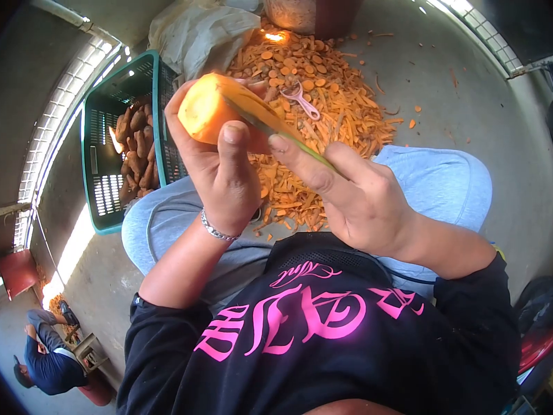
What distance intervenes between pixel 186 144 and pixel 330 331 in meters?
0.209

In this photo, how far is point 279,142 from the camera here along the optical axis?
0.134 metres

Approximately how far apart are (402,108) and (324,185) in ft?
2.554

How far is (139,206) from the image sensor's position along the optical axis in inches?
12.41

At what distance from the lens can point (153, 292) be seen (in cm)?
23.6

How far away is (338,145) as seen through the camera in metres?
0.161

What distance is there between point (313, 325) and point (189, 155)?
18.4 centimetres

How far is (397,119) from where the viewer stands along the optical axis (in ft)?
2.165

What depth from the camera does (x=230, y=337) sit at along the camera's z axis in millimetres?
193

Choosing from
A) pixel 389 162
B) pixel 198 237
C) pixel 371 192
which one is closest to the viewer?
pixel 371 192

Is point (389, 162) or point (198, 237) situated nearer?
point (198, 237)

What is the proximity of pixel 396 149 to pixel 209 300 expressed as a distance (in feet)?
2.025

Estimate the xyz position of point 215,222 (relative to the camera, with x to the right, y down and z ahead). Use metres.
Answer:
(-0.057, 0.013, 0.191)

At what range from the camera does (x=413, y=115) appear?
65.2 cm

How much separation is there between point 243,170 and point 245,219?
0.178 ft

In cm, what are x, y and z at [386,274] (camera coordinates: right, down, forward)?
(18.1, 11.0, 30.5)

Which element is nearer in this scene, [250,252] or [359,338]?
[359,338]

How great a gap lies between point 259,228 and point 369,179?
619mm

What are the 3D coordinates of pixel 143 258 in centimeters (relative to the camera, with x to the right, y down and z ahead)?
(-21.8, 8.3, 29.0)

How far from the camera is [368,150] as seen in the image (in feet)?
1.999

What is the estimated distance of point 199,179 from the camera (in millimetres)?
157

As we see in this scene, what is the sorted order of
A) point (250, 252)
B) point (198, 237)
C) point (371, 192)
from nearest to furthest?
point (371, 192)
point (198, 237)
point (250, 252)
